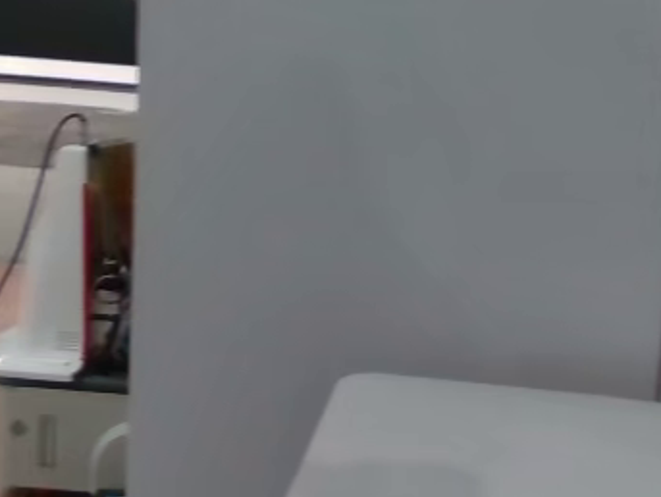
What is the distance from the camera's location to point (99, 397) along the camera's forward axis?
215.1cm

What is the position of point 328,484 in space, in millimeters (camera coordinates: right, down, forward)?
(-1, 125, 626)

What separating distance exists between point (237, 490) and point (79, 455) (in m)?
1.36

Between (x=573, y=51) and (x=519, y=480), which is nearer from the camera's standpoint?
(x=519, y=480)

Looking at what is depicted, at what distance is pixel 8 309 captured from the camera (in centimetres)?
323.5

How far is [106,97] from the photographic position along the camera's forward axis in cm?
518.1

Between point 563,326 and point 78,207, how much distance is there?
1405 mm

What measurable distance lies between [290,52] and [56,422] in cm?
151.9

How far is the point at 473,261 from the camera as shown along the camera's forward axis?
2.688 feet

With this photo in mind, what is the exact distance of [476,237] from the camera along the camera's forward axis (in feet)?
2.67

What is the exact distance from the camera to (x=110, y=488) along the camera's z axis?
217.1 centimetres

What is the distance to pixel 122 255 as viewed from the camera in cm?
211.9

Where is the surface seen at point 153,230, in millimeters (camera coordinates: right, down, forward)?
(-129, -14, 858)

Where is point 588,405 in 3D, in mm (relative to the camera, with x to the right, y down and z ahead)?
(172, 105, 774)

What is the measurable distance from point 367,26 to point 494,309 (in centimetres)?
21.8

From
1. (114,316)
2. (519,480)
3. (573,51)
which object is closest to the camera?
(519,480)

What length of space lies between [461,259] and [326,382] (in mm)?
137

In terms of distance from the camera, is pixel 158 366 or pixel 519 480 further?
pixel 158 366

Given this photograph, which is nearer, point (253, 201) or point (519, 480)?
point (519, 480)

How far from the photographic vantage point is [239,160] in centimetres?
83.1

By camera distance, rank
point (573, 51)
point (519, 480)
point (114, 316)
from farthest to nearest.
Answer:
1. point (114, 316)
2. point (573, 51)
3. point (519, 480)

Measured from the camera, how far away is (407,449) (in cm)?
68.0

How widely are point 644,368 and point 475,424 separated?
15.8 centimetres
